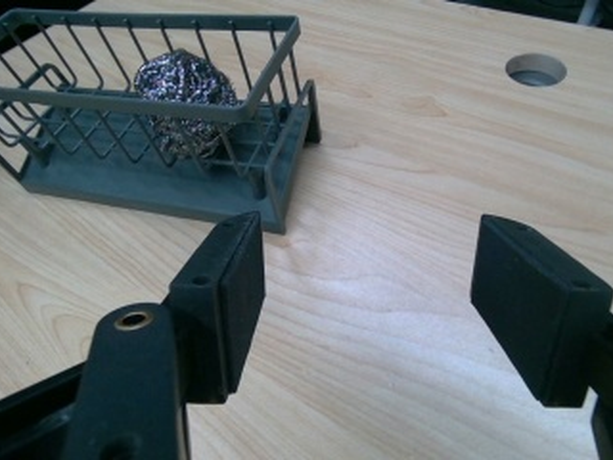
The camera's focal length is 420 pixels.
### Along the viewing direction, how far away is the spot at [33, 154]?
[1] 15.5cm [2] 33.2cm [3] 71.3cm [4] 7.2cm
[2]

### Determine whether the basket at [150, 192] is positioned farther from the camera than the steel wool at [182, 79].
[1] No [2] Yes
[2]

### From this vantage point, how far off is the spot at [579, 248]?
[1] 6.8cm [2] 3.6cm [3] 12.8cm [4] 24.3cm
[4]

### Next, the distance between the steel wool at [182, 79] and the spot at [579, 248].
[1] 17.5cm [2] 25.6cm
[2]

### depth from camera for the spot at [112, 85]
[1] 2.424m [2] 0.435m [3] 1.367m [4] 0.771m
[2]

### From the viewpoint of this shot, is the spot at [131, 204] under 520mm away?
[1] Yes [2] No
[1]

